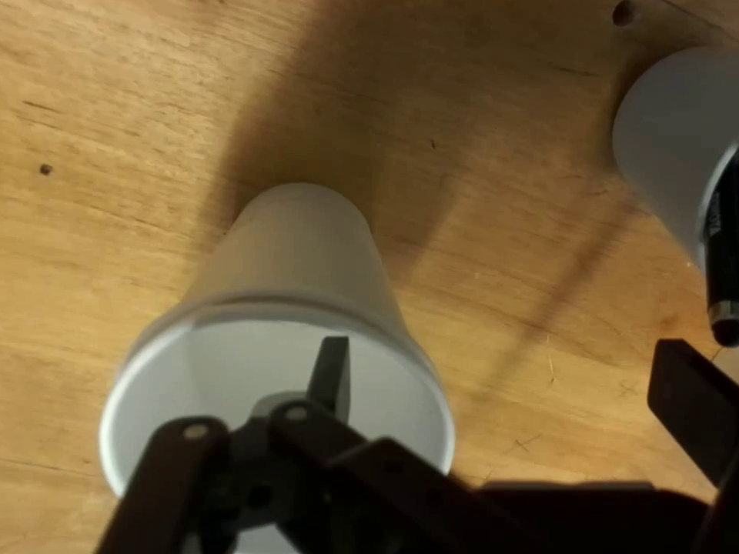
- the spot at (446, 234) or the white cup at (285, 255) nearer camera: white cup at (285, 255)
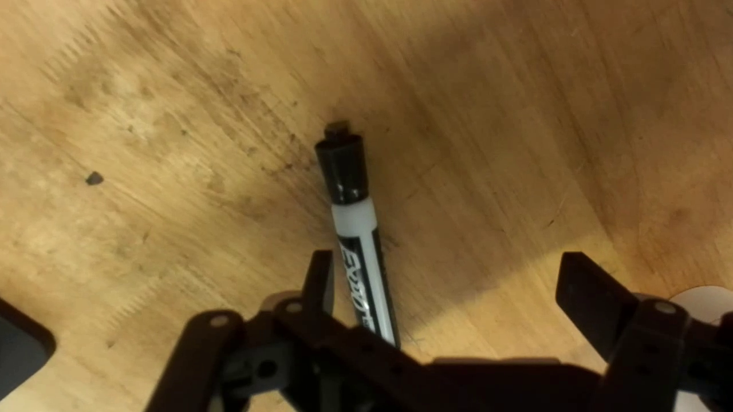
- the spot at (279, 283) or the spot at (379, 104) nearer camera: spot at (379, 104)
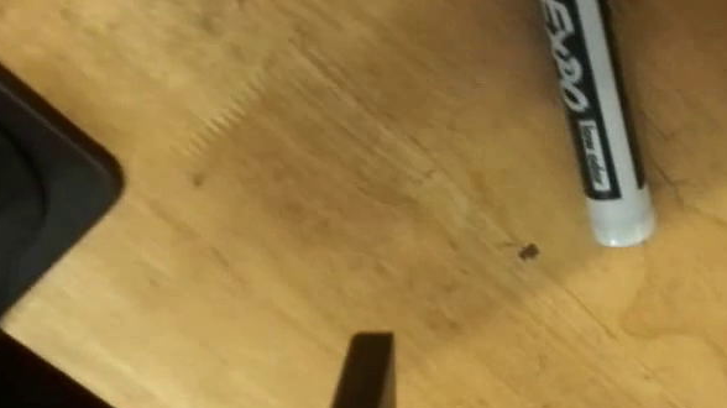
- the spot at (31, 236) or the spot at (518, 17) nearer camera: spot at (518, 17)
